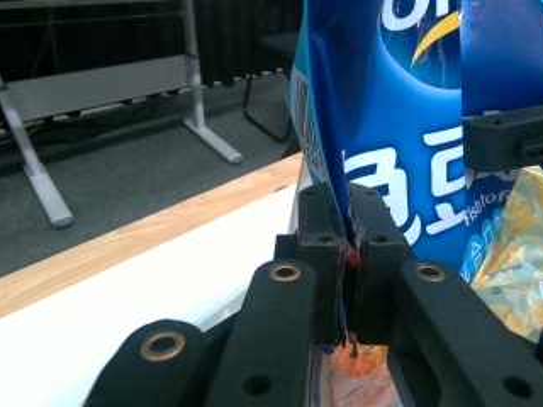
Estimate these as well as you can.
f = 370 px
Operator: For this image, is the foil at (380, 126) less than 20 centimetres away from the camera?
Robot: yes
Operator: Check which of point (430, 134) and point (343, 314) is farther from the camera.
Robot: point (430, 134)
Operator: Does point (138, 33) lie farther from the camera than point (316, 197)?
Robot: yes
